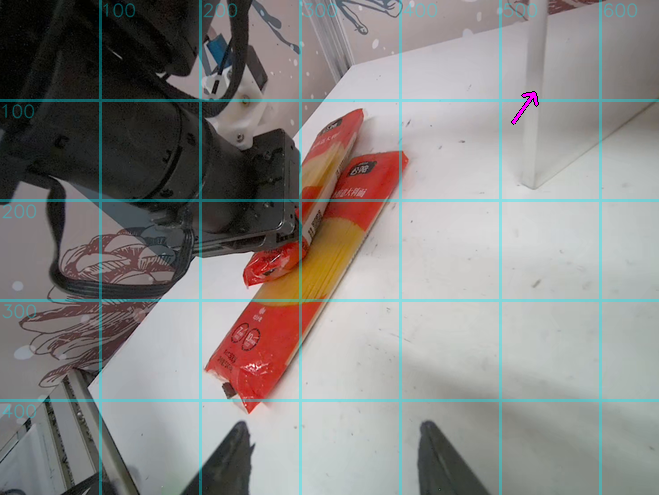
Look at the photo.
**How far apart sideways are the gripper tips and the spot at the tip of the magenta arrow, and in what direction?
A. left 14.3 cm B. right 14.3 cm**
B

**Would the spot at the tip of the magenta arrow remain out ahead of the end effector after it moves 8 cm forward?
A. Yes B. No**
A

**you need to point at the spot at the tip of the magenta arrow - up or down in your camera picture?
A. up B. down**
A

